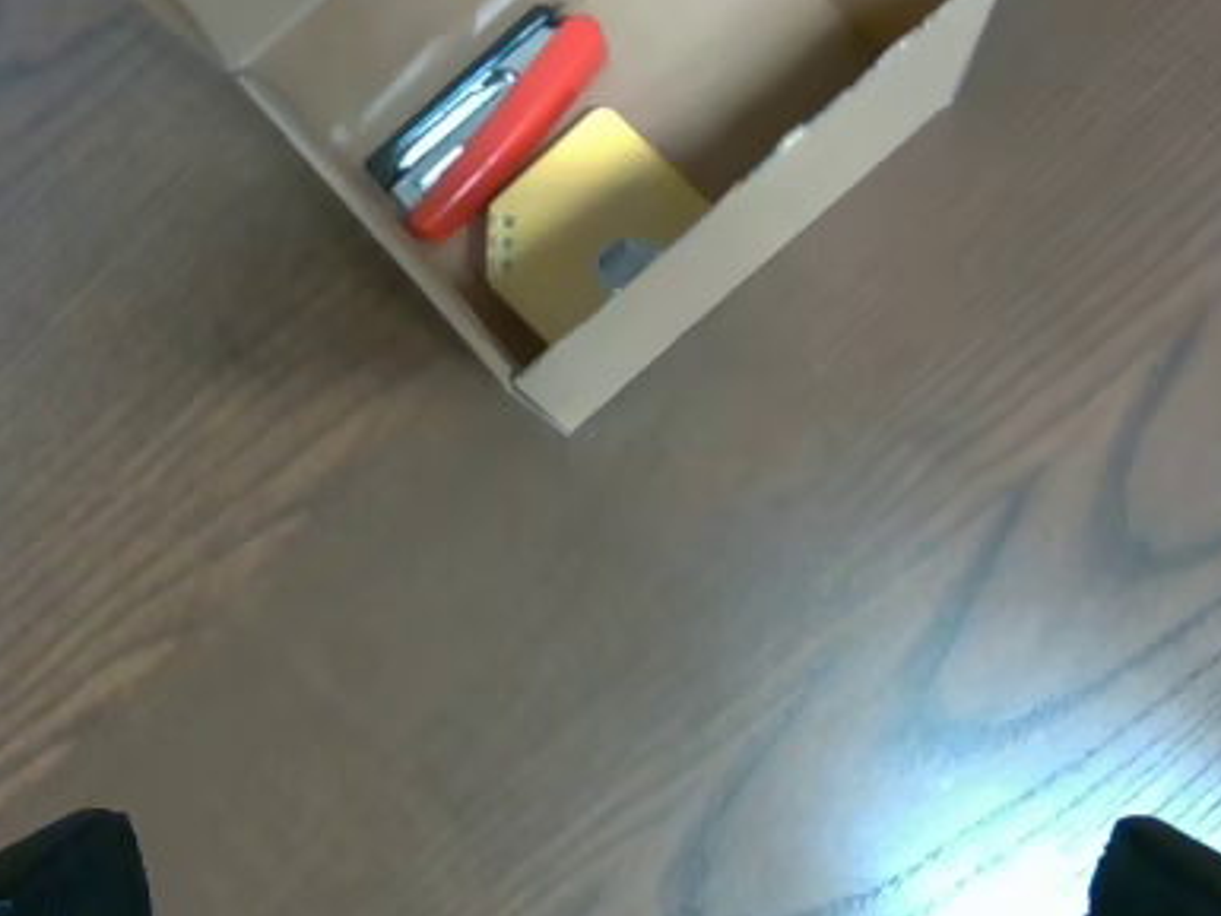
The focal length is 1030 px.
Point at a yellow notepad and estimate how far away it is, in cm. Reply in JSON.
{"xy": [604, 204], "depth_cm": 39.0}
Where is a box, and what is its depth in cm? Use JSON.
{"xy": [794, 39], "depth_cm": 39.5}
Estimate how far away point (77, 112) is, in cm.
43.8
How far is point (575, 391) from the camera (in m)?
0.350
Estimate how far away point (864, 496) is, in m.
0.380
